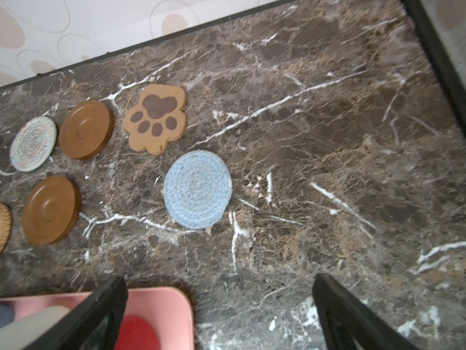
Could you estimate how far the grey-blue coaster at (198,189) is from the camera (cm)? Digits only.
28.3
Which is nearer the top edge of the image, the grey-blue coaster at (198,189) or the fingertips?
the grey-blue coaster at (198,189)
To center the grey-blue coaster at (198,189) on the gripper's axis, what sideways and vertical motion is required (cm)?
2.9 to the left and 5.8 down
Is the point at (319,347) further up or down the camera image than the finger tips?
down
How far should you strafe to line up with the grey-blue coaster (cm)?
2.9 to the left
